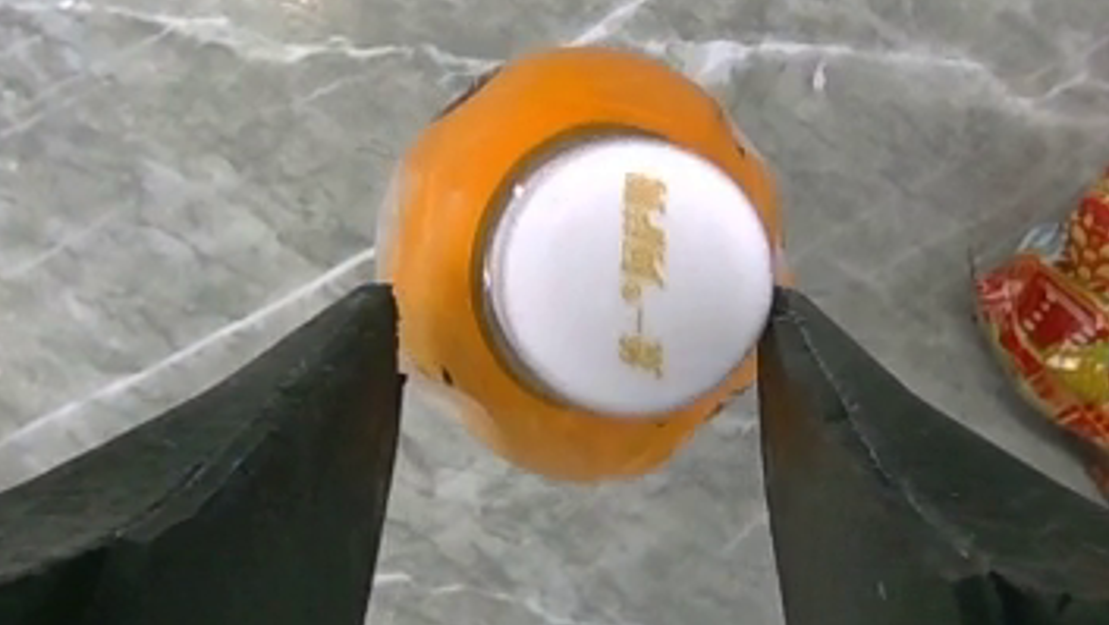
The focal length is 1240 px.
The breadth of the white cap at (633, 252) is about three centimetres.
In camera coordinates, the white cap at (633, 252) has a depth of fourteen centimetres.
